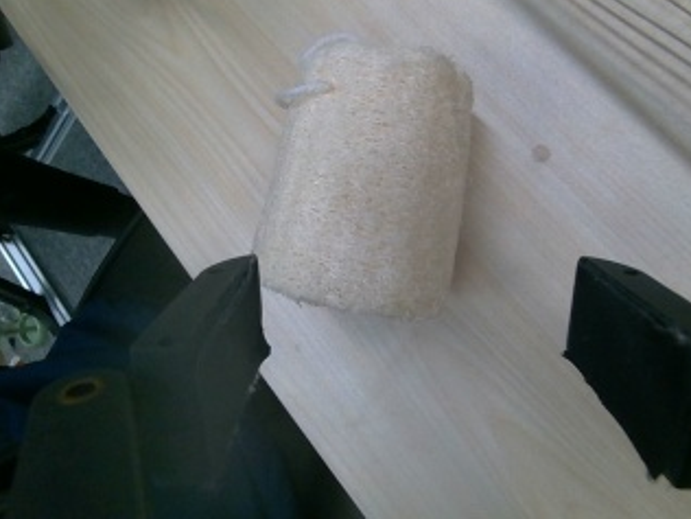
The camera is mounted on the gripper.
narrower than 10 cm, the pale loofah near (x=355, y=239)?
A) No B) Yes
B
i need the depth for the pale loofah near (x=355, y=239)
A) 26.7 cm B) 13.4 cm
B
